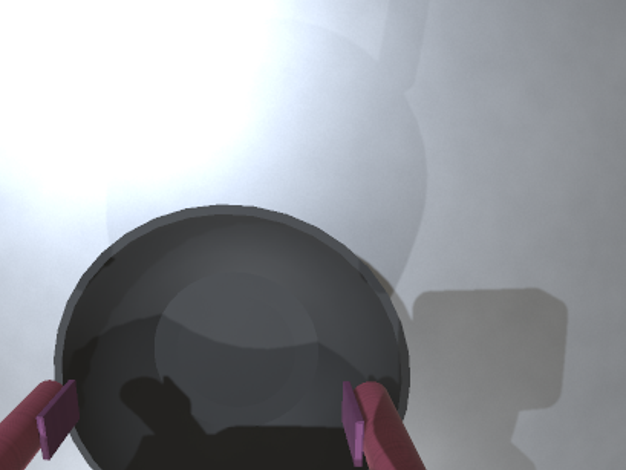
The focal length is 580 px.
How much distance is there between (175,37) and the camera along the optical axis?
0.688ft

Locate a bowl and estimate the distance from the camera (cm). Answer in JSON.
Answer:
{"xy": [227, 368], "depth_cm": 22.1}

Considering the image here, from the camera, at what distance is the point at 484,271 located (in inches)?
8.98

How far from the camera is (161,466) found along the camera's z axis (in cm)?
20.5

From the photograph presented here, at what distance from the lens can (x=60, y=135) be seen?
8.29 inches

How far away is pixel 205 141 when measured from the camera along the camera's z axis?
215 millimetres

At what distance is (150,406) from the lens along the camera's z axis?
0.215 meters

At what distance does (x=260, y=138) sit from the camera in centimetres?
21.6

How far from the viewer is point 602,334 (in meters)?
0.235
